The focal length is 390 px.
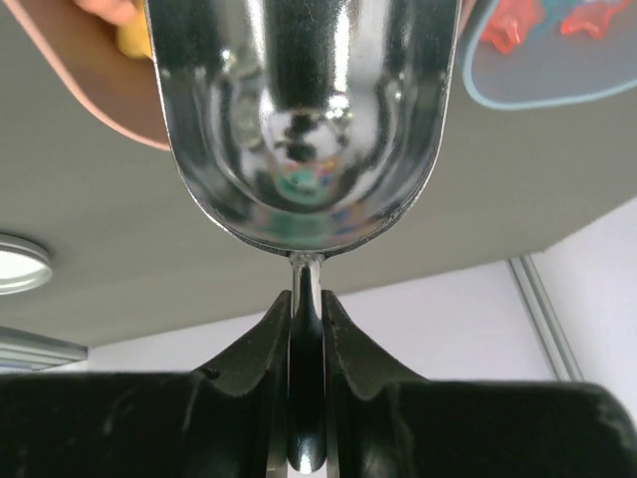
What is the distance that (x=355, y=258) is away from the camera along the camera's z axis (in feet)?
1.411

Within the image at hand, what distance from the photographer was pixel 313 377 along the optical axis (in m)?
0.103

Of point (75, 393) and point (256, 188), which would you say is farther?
point (256, 188)

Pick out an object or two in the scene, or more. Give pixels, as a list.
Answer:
- metal scoop (299, 129)

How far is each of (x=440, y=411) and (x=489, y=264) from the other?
0.703m

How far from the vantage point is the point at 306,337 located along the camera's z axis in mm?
106

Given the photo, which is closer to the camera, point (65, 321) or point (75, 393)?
point (75, 393)

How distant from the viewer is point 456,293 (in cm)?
65.1

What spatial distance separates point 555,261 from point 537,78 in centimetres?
56.0

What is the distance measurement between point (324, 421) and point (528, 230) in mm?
473

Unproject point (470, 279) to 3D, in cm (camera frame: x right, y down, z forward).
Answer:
(25.8, 6.3, 66.2)

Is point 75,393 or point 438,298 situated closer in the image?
point 75,393

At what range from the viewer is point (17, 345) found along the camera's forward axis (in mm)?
441

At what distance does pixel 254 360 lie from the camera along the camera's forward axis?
3.22 inches

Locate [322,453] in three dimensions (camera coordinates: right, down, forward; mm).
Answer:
(1, 55, 101)

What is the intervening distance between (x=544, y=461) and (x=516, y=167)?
313 millimetres

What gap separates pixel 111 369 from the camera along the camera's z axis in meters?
0.585

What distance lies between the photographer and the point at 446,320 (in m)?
0.634
